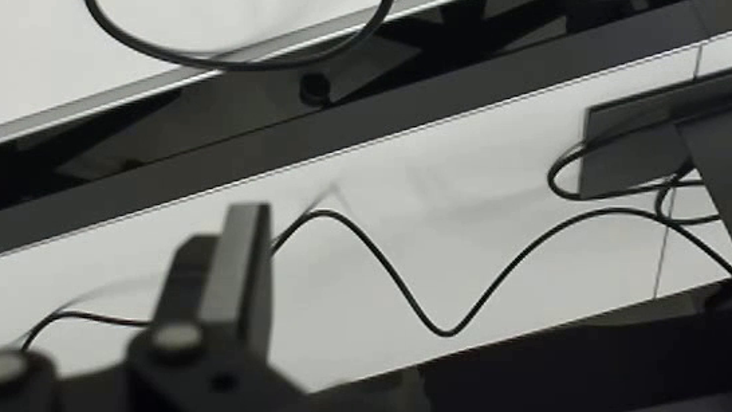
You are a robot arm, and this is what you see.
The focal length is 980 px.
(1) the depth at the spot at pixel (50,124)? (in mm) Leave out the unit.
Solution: 684
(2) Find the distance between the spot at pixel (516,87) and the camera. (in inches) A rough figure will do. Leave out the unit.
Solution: 32
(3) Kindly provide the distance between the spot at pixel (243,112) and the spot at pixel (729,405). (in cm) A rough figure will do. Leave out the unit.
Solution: 46
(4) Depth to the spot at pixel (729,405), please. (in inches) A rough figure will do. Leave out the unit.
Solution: 32
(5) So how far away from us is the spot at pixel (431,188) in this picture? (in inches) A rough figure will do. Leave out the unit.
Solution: 36
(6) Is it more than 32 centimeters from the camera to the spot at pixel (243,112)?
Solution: yes
